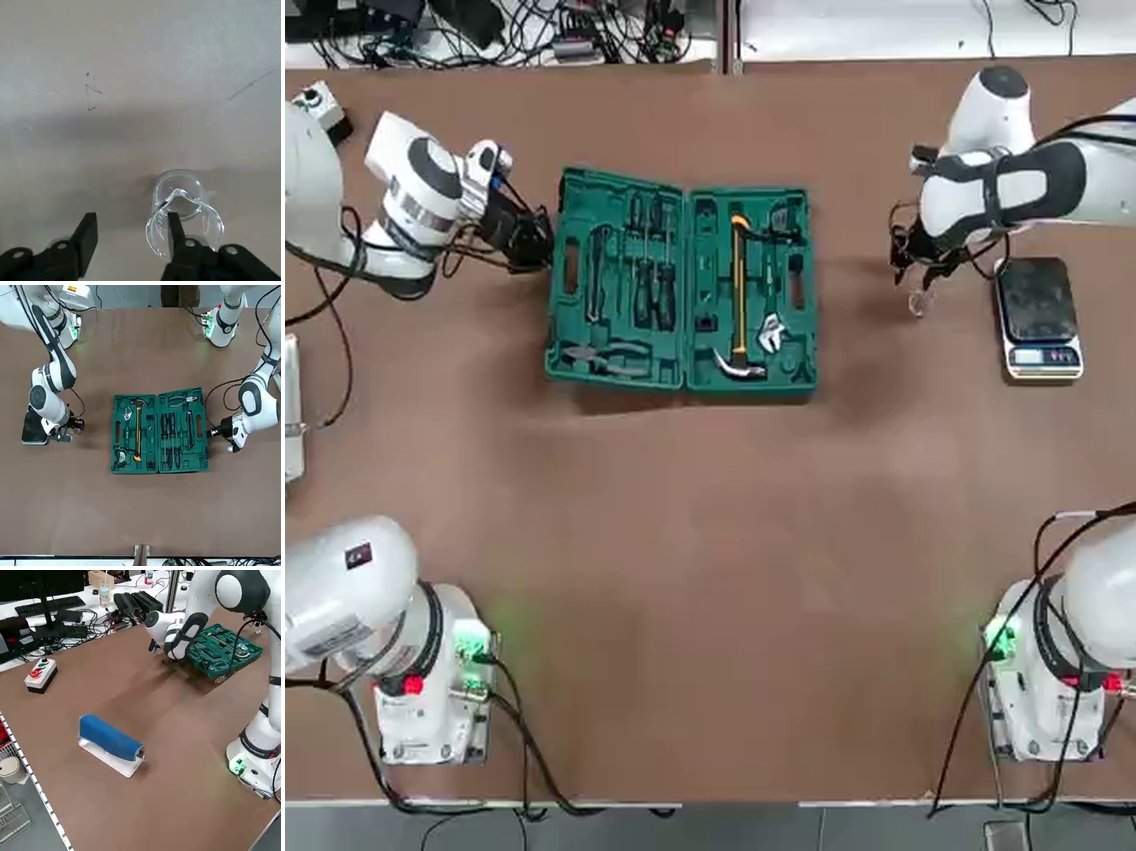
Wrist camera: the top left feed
The spot at pixel (26, 45) has a depth from the camera of 0.18 metres.
The spot at pixel (119, 242) appears at a camera distance of 0.22 metres.
In the real scene, the spot at pixel (26, 45) and the spot at pixel (71, 56) are separated by 0.04 metres, point to point.
Looking through the camera, the spot at pixel (93, 197) is about 0.21 metres away.
The 3D distance between the spot at pixel (243, 183) and the spot at pixel (251, 97) comes to 0.07 metres.
